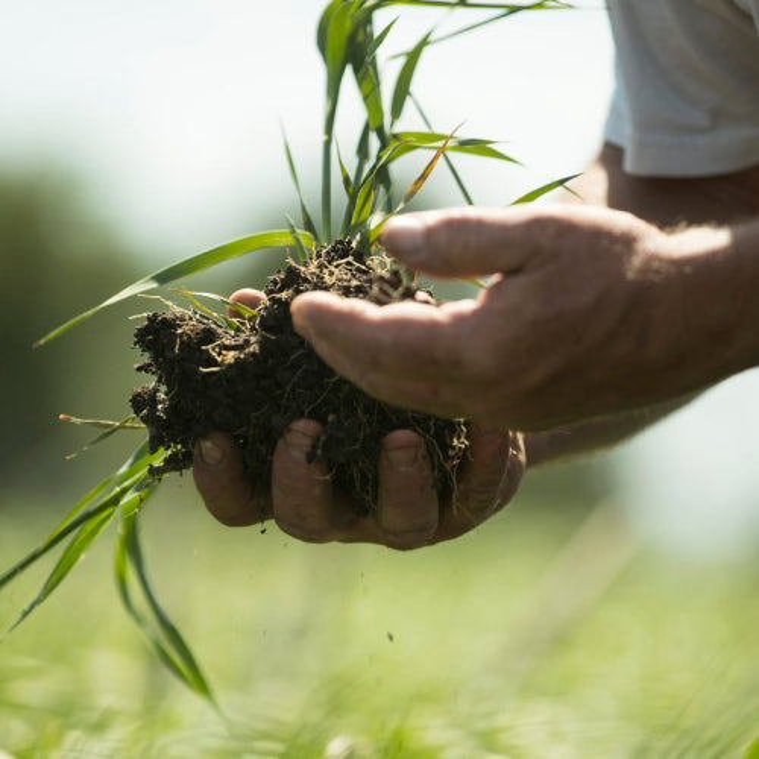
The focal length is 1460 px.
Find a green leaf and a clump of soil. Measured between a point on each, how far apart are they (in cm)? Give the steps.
Green leaf: pixel (190, 269), depth ≈ 60.9 cm
Clump of soil: pixel (280, 381), depth ≈ 57.5 cm
Difference in the image plane ≈ 6.1 cm
Depth difference = 60.9 − 57.5 = 3.4 cm
Distance = √(difference in the image plane² + depth difference²) = √(6.1² + 3.4²) = 7.0 cm
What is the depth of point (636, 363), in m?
0.49
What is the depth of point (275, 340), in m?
0.57
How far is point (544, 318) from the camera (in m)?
0.48
